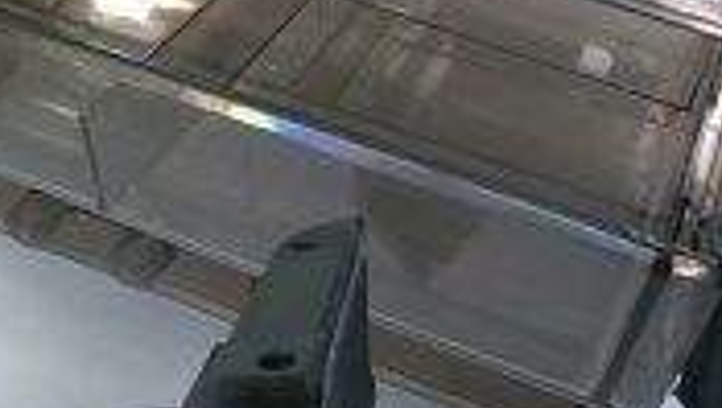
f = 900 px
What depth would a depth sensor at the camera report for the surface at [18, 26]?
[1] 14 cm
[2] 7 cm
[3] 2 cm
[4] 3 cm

[1] 14 cm

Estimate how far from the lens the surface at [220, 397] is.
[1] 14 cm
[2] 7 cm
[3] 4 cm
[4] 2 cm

[2] 7 cm

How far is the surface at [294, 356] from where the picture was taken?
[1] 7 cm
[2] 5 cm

[1] 7 cm

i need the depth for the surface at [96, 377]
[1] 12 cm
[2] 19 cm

[2] 19 cm

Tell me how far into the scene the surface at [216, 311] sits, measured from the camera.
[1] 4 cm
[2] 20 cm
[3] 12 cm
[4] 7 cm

[2] 20 cm

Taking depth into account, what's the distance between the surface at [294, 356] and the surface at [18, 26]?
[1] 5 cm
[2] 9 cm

[2] 9 cm

